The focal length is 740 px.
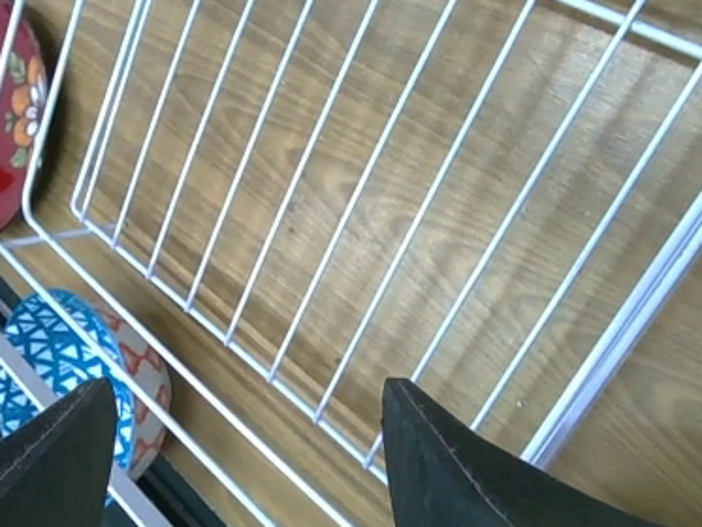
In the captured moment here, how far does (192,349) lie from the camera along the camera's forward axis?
0.39 meters

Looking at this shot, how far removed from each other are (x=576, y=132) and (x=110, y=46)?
0.27 meters

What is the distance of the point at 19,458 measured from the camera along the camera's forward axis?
0.10 m

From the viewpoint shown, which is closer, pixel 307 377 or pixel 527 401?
pixel 527 401

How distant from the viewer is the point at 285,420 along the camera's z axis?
0.36 metres

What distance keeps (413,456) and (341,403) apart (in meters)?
0.23

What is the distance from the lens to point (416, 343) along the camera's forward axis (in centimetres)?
31.8

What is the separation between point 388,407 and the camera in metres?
0.14

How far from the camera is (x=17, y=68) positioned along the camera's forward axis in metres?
0.45

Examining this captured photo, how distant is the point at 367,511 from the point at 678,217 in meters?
0.18

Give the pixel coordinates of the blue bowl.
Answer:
[74,379]

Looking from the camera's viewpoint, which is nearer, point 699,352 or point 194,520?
point 699,352

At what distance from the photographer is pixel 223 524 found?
384 mm

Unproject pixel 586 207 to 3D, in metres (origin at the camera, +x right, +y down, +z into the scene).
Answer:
(0.085, -0.020, 0.280)

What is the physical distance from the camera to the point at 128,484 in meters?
0.25

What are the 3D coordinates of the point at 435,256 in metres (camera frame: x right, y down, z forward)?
(0.034, -0.002, 0.313)

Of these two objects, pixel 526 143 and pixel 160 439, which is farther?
pixel 160 439

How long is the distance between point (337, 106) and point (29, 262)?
255 millimetres
